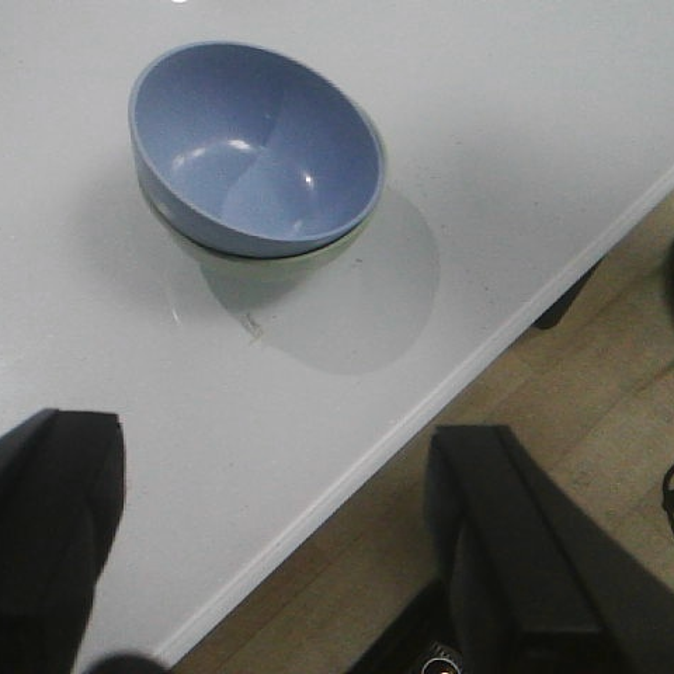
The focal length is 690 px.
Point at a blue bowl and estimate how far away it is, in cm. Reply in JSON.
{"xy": [260, 162], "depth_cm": 41.7}
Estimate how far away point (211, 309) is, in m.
0.383
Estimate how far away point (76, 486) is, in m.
0.093
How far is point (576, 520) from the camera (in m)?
0.086
